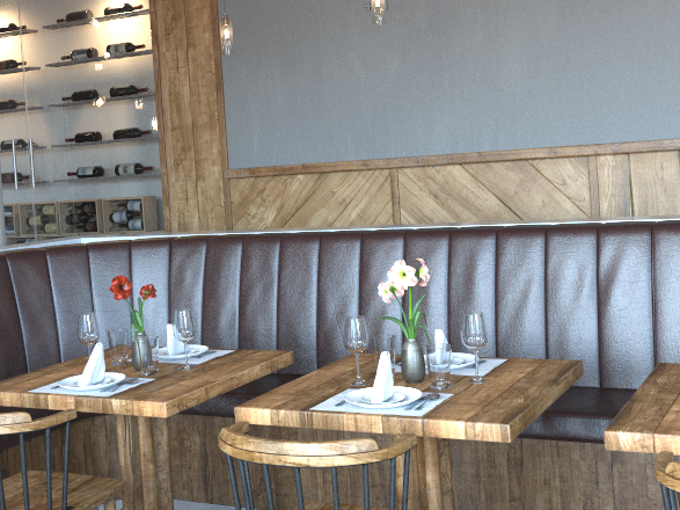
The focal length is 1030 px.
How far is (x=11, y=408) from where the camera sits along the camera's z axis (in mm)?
4428

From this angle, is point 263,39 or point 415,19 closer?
point 415,19

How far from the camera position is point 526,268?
14.4 ft

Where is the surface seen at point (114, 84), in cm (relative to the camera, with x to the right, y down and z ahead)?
(-179, -135, 799)

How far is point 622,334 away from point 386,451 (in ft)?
6.47

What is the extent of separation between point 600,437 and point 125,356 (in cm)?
177

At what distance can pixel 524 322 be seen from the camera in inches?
172

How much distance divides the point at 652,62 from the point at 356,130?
1995mm

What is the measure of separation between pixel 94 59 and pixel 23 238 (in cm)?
167

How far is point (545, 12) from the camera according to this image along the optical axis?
6444 millimetres

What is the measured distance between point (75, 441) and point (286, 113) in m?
3.37

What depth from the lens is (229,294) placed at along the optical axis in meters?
5.02

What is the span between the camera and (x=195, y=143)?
7.67 metres

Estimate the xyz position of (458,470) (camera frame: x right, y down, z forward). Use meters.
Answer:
(0.46, 0.83, 4.09)

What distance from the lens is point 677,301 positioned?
411 cm

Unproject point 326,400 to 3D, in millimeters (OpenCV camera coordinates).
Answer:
(-44, 438, 3147)

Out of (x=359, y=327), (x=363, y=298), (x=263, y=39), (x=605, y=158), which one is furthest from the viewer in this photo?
(x=263, y=39)

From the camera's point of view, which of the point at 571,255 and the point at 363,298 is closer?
the point at 571,255

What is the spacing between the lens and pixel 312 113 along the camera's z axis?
7.22m

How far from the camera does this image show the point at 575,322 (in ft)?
14.0

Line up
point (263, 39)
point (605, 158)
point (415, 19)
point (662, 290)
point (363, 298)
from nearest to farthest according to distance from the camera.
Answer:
point (662, 290) → point (363, 298) → point (605, 158) → point (415, 19) → point (263, 39)

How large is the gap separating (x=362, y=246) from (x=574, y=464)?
4.59 ft

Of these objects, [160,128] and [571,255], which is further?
[160,128]
